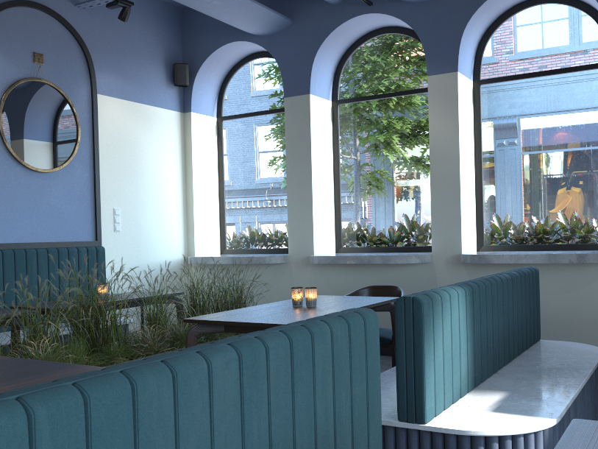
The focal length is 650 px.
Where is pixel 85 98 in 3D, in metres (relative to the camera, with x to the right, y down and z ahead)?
(-2.10, -1.24, 6.54)

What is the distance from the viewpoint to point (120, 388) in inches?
47.3

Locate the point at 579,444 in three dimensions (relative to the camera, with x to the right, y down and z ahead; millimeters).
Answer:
(575, 451, 1308)

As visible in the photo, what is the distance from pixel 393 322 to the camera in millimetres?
4476

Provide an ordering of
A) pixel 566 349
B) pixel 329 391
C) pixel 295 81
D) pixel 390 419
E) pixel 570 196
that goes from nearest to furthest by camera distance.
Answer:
pixel 329 391 → pixel 390 419 → pixel 566 349 → pixel 570 196 → pixel 295 81

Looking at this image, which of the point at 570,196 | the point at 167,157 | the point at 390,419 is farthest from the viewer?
the point at 167,157

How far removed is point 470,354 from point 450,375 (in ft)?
0.96

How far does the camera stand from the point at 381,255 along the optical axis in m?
6.17

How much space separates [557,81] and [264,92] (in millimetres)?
3309

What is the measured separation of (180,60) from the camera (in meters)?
7.74

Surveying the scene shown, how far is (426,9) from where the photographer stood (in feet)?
20.3

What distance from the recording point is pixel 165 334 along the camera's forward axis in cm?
430

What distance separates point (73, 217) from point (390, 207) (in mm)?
3187

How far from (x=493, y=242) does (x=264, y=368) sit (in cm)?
514

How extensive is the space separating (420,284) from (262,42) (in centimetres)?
314

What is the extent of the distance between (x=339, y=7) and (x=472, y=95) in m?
1.62

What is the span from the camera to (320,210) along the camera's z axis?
6964 millimetres

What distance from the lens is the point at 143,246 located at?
280 inches

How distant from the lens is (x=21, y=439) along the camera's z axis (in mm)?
1026

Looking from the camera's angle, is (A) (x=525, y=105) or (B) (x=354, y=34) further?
(B) (x=354, y=34)

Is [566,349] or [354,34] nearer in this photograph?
[566,349]

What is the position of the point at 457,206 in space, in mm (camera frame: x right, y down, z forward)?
(1469, -167, 6012)

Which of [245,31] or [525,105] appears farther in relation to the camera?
[245,31]
